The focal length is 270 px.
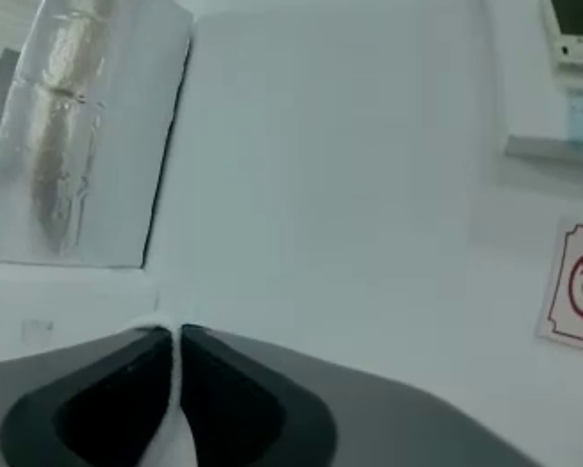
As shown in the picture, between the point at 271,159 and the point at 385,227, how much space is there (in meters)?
0.202

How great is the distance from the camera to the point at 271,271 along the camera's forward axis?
42.7cm

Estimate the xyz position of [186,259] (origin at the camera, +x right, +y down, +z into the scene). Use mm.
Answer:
(-207, 57, 519)

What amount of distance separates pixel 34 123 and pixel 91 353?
496 mm

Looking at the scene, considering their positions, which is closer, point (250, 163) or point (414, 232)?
point (414, 232)

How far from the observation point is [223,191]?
483 mm

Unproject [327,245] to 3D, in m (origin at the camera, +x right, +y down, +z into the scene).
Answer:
(0.049, 0.016, 0.389)

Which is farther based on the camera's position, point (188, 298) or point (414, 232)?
point (188, 298)

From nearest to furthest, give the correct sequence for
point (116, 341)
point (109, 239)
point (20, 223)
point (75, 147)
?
point (116, 341) → point (20, 223) → point (75, 147) → point (109, 239)

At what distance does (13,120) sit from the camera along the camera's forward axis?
10.30 inches

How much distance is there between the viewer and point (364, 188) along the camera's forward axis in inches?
14.50

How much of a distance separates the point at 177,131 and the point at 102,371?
1.999ft

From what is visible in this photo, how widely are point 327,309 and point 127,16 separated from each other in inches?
26.91

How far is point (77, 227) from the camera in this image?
0.419 m

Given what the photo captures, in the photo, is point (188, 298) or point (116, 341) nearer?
point (116, 341)

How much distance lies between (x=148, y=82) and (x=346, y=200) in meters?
0.489

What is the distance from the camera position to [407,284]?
0.340m

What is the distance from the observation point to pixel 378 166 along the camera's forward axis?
361 mm

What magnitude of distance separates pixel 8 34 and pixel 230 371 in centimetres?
355.7

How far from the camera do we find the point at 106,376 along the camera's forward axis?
0.062m

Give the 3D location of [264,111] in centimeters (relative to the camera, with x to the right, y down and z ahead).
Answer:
(-3.7, -21.2, 44.8)

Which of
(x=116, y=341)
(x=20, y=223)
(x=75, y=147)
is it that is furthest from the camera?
(x=75, y=147)

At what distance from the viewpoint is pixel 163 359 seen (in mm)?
98
